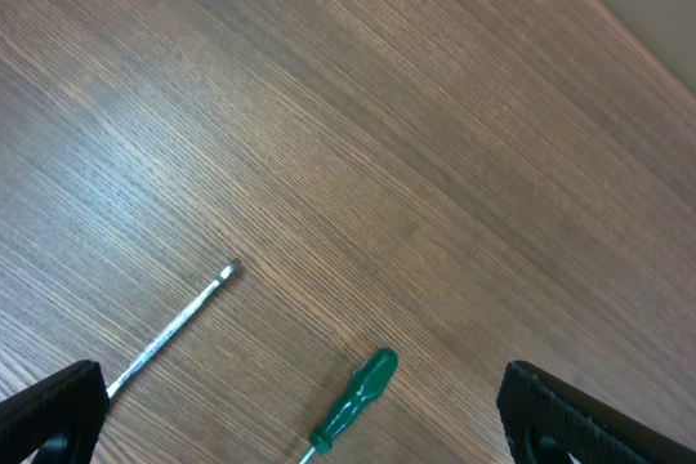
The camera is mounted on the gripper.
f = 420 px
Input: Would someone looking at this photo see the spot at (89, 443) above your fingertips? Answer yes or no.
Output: No.
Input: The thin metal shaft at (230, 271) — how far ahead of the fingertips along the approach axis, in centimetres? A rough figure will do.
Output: Approx. 15 centimetres.
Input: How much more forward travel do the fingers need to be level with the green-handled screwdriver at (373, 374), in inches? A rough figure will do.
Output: Around 5 inches to go.
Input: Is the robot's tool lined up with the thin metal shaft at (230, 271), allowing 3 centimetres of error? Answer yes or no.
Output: No.
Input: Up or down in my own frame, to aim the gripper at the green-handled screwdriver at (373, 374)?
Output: It's down.
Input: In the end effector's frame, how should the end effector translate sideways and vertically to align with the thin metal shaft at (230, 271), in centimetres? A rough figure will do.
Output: It's 5 centimetres to the left and 6 centimetres down.
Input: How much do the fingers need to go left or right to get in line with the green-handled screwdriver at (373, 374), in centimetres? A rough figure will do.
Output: 4 centimetres to the right.
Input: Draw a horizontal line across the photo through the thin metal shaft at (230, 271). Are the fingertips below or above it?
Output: The fingertips appear below the thin metal shaft at (230, 271) in the photo.
